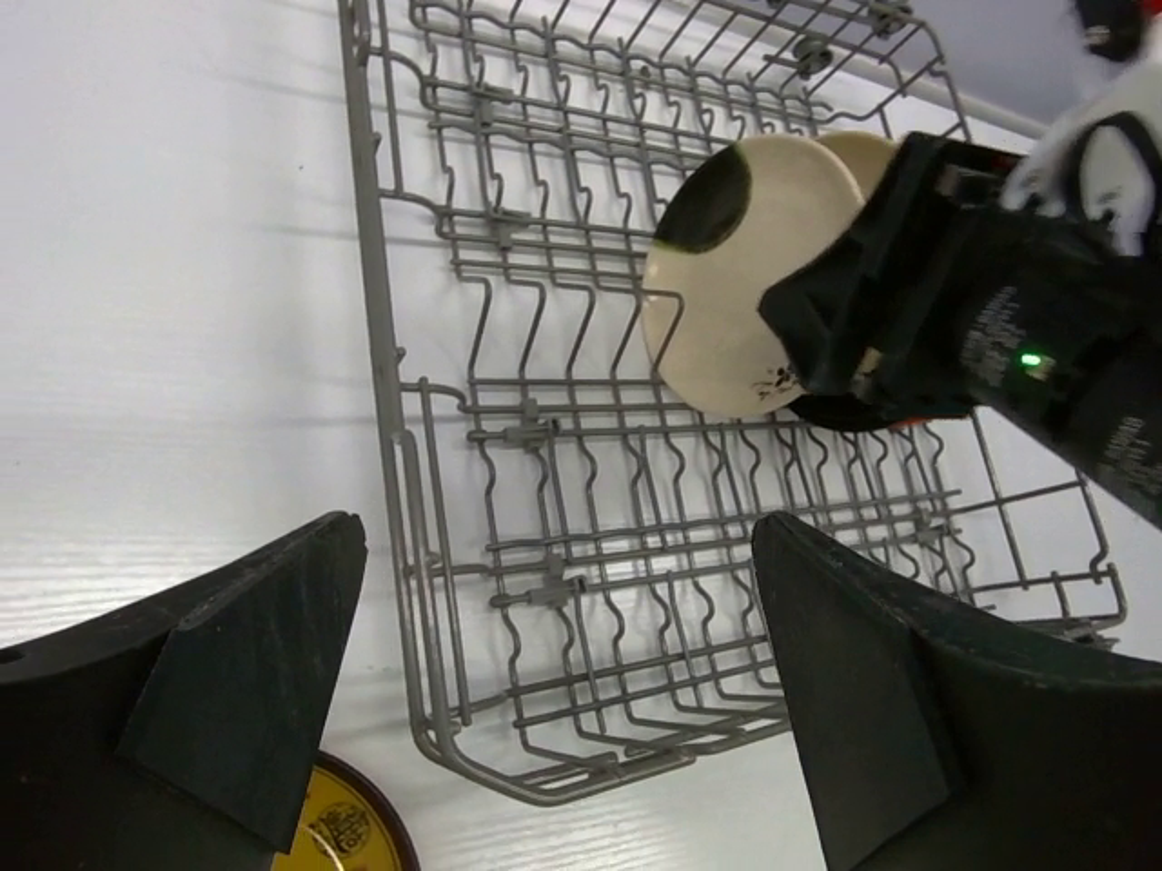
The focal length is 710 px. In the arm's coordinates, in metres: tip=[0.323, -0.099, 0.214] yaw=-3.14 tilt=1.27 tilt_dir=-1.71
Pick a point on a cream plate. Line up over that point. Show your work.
Cream plate: pixel (727, 273)
Going straight down, the gripper lands at: (384, 622)
Error right in the image ≈ 0.160 m
Error up in the image ≈ 0.193 m
Image right, in the arm's axes = (cos(yaw), sin(yaw)) = (cos(-3.14), sin(-3.14)) = (-1.000, -0.002)
Image up, in the arm's axes = (-sin(yaw), cos(yaw)) = (0.002, -1.000)
Move = error right × image right + error up × image up = 0.160 × (-1.000, -0.002) + 0.193 × (0.002, -1.000) = (-0.160, -0.193) m
Target = tip + move = (0.323, -0.099) + (-0.160, -0.193) = (0.163, -0.292) m
Distance to move = √((-0.160)² + (-0.193)²) = 0.251 m
Lined up already (within 0.02 m)? 0.251 ≥ 0.02, so no
